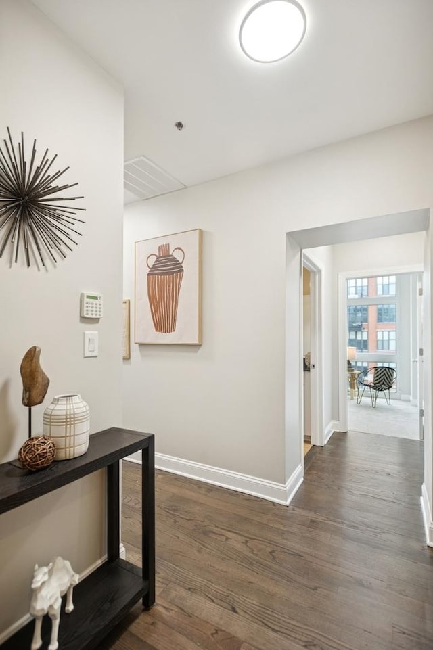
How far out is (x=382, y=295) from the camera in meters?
7.34

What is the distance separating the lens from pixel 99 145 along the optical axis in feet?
5.34

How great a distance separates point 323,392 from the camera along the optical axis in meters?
3.73

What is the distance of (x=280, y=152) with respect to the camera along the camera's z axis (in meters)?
2.39

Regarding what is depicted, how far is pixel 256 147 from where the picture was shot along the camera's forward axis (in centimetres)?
233

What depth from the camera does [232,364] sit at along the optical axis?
2676mm

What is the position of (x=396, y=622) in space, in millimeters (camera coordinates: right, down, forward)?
(801, 1327, 1405)

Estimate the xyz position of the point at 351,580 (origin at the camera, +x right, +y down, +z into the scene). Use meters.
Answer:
(0.71, 1.34, 1.65)

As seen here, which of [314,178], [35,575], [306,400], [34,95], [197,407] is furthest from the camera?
[306,400]

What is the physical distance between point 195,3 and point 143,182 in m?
1.63

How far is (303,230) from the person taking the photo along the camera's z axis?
2.40 m

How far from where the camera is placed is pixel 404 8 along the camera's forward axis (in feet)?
4.41

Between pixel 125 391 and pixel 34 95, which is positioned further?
pixel 125 391

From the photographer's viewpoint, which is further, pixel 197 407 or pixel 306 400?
pixel 306 400

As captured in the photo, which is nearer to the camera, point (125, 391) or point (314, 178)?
point (314, 178)

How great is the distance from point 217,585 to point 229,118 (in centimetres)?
270

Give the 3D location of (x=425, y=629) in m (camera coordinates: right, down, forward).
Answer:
(0.91, 1.33, 1.37)

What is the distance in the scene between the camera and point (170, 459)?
9.66 ft

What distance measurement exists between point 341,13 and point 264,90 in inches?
19.9

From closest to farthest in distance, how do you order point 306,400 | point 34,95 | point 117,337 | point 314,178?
point 34,95
point 117,337
point 314,178
point 306,400

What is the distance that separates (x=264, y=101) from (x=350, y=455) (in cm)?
334

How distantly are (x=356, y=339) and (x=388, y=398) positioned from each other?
1804 millimetres

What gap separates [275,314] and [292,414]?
0.86 m
